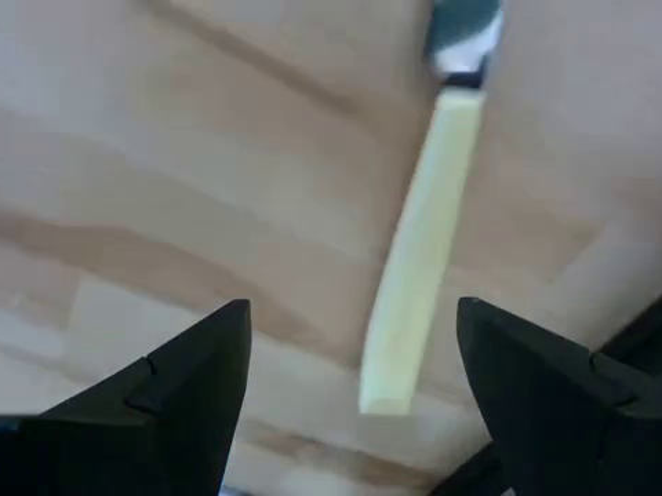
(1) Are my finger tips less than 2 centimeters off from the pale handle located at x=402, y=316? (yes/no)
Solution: No.
